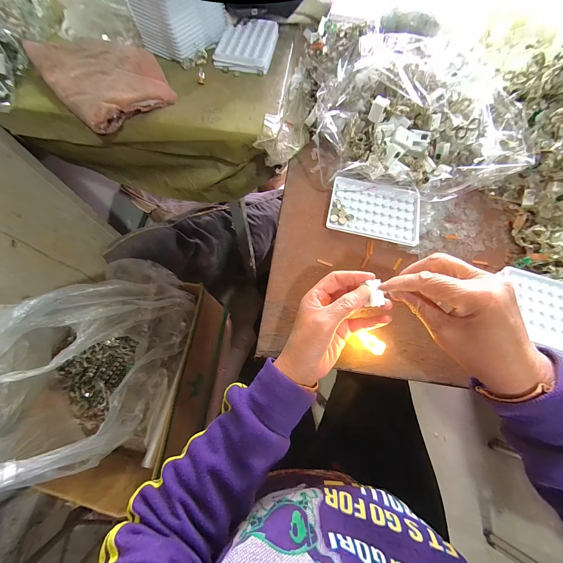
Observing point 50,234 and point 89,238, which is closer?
point 50,234

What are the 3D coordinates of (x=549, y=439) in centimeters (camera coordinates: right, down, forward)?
(20.1, 11.8, 18.6)

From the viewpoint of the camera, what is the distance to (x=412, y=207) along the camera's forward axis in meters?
0.37

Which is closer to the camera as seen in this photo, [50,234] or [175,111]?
[175,111]

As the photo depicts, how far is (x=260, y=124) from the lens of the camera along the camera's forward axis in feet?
1.25

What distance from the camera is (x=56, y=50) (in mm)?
390

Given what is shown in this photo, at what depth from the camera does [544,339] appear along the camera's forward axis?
0.28 m

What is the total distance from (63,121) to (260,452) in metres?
0.54

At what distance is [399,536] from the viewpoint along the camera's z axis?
8.83 inches

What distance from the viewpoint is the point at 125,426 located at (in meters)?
0.43

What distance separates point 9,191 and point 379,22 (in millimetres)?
728

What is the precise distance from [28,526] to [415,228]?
135.2 centimetres

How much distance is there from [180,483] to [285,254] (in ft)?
0.89

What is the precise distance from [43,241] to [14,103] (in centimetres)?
22.6

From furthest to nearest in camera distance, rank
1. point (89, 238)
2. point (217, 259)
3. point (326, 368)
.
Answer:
point (217, 259), point (89, 238), point (326, 368)

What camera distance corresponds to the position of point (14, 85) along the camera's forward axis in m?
0.38

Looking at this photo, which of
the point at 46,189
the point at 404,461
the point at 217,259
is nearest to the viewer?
the point at 404,461

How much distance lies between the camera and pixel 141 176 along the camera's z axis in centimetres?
49.2

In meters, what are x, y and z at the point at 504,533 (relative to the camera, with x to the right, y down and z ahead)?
(0.709, 0.802, 0.788)

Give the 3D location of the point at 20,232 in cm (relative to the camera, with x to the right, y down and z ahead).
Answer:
(-45.7, -8.6, 43.5)

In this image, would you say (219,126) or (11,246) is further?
(11,246)

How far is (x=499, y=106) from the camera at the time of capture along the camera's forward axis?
39.0 centimetres

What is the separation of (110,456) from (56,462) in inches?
9.45
